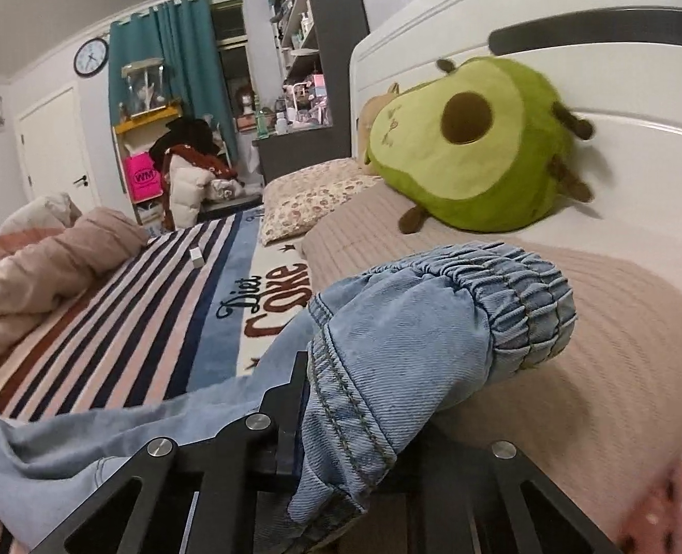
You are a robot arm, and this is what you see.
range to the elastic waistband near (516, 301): 0.09 meters
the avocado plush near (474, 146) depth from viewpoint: 0.37 meters
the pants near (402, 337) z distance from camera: 0.09 meters
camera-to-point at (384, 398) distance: 0.08 meters
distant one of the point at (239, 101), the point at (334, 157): the point at (239, 101)
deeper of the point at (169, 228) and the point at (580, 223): the point at (169, 228)
